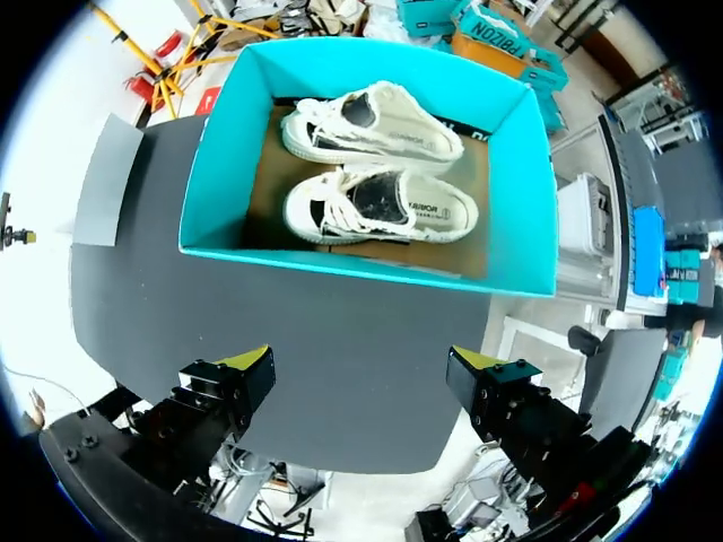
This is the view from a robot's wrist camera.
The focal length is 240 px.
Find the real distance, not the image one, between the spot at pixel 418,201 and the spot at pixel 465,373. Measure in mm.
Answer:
Estimated: 265 mm.
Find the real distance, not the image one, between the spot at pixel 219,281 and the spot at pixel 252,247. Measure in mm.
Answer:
Estimated: 87 mm.
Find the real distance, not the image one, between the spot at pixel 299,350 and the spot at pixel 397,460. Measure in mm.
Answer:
Estimated: 304 mm.
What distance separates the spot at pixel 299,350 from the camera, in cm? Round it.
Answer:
35 cm, roughly.
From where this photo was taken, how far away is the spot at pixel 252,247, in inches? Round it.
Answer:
I'd estimate 13 in.
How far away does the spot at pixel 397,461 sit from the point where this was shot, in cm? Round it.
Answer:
36 cm.
